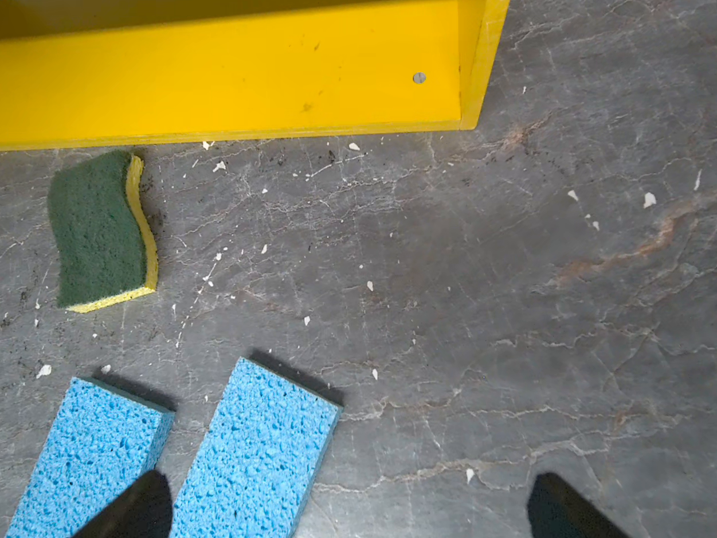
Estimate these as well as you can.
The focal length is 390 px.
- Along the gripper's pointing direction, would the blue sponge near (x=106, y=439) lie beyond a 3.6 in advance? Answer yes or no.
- Yes
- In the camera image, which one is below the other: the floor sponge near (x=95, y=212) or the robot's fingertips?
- The robot's fingertips
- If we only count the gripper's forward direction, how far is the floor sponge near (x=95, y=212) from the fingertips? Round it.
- Approx. 9 in
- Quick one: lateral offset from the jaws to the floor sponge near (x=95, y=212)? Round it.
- Left by 8 in
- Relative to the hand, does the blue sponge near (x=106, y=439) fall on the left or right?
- Left
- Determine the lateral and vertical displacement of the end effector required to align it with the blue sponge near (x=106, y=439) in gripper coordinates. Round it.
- Left by 7 in; down by 5 in
